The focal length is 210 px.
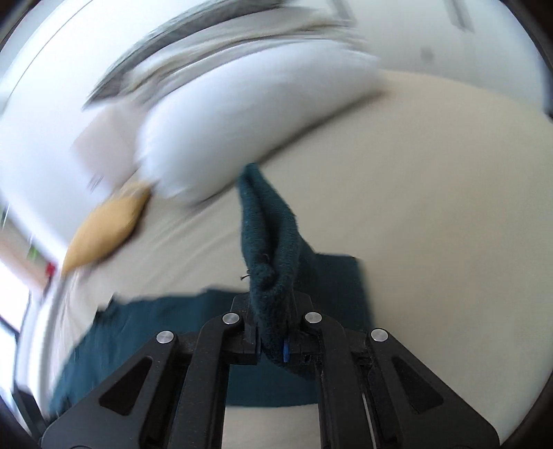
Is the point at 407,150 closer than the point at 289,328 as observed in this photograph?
No

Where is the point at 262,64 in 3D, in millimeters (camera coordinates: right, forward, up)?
(-25, 398, 396)

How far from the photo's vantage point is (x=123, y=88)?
36.4 centimetres

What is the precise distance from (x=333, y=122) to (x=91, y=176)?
7.839ft

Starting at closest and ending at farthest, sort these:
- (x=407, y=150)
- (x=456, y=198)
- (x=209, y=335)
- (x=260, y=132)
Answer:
(x=209, y=335), (x=456, y=198), (x=407, y=150), (x=260, y=132)

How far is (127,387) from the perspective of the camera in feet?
0.148

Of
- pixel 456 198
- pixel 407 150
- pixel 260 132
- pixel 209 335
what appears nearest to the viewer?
pixel 209 335

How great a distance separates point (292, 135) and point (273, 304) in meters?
0.517

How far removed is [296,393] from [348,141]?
460mm

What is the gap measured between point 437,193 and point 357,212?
0.126 metres

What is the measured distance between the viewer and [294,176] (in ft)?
1.357

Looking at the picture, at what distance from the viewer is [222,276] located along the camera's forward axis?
0.320 metres

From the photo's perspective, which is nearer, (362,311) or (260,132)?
(362,311)

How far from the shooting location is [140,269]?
450 mm

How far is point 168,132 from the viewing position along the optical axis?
1.388 ft

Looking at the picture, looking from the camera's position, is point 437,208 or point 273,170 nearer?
point 437,208

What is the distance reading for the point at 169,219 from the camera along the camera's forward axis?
1.811ft

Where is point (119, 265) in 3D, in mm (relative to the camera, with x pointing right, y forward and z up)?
(-459, 528, -96)

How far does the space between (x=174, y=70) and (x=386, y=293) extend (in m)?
0.604

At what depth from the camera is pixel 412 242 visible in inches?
8.51

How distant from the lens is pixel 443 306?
0.501 feet

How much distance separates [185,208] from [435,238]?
0.562m

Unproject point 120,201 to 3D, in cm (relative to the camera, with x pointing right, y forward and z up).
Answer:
(-51.9, 60.0, 11.0)
